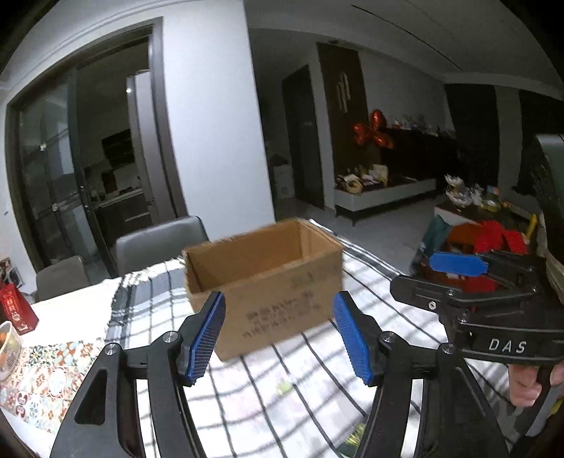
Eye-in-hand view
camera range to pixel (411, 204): 283 cm
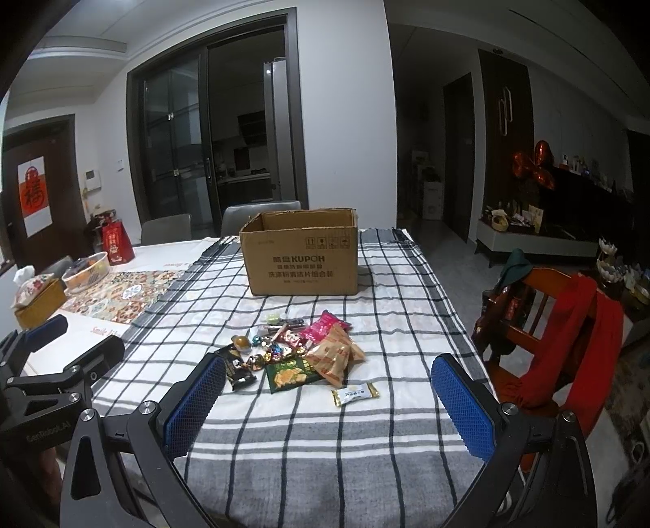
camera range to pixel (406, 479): 19 cm
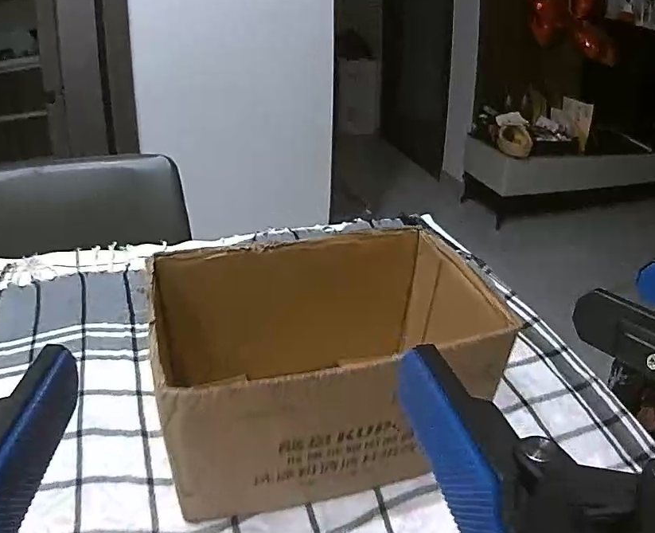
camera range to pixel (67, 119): 139 cm
